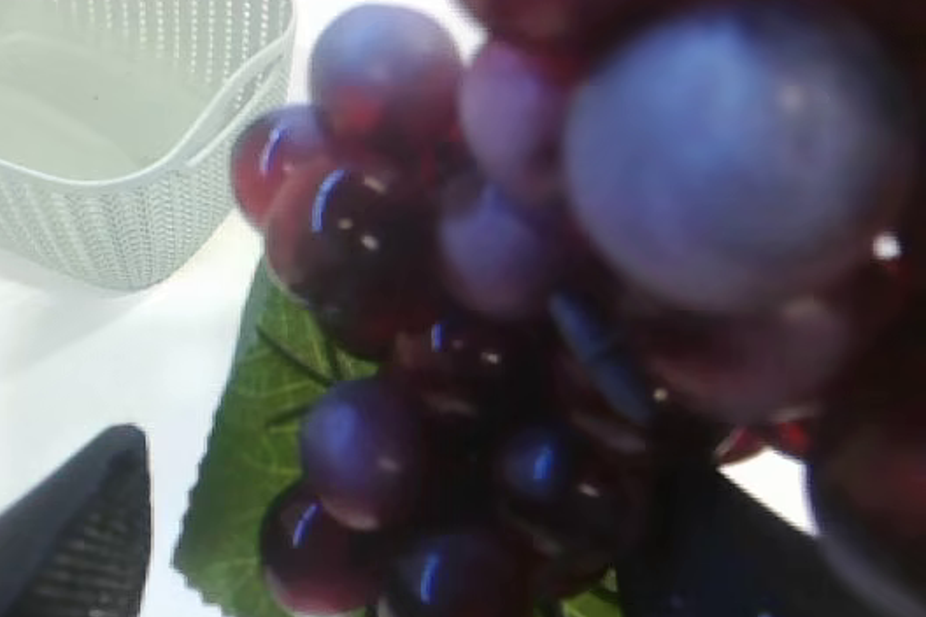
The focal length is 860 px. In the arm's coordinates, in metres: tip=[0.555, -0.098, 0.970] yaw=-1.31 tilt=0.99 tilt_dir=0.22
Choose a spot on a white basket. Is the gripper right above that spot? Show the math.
White basket: at (39, 55)
Spot straight below the gripper: (382, 481)
Error right in the image ≈ -0.169 m
Error up in the image ≈ 0.314 m
Image right, in the arm's axes = (cos(yaw), sin(yaw)) = (cos(-1.31), sin(-1.31)) = (0.258, -0.966)
Image up, in the arm's axes = (-sin(yaw), cos(yaw)) = (0.966, 0.258)
Move = error right × image right + error up × image up = -0.169 × (0.258, -0.966) + 0.314 × (0.966, 0.258) = (0.260, 0.244) m
Target = tip + move = (0.555, -0.098) + (0.260, 0.244) = (0.815, 0.146) m
Distance to move = √(0.260² + 0.244²) = 0.357 m
Lined up (within 0.02 m)? 0.357 ≥ 0.02, so no
